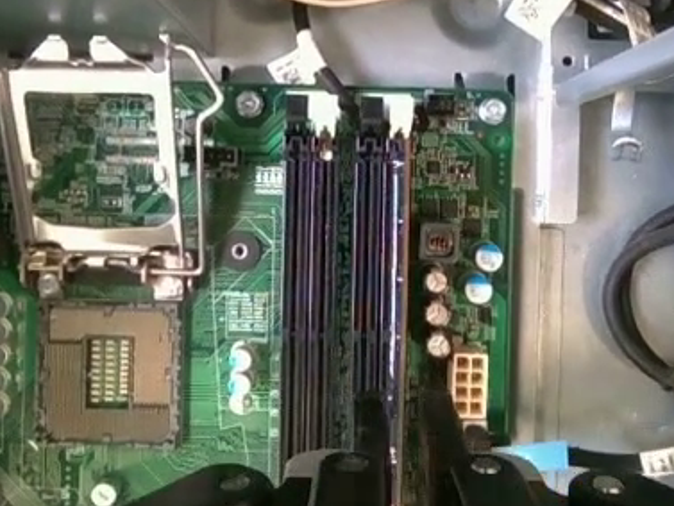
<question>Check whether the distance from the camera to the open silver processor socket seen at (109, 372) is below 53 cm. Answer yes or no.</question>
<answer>Yes.</answer>
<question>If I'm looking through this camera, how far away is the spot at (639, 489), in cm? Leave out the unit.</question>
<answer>10.4</answer>
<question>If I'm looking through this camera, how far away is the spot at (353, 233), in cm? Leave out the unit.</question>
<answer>20.1</answer>
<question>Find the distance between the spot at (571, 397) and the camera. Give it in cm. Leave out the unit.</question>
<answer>23.0</answer>
